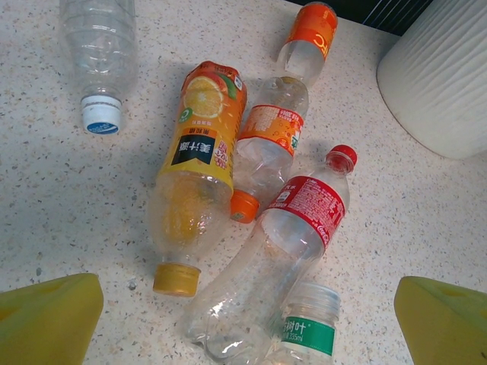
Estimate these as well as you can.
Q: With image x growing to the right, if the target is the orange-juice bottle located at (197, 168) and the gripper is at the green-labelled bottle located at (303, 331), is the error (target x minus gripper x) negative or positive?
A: negative
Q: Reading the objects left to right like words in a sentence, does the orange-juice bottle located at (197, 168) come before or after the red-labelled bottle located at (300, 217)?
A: before
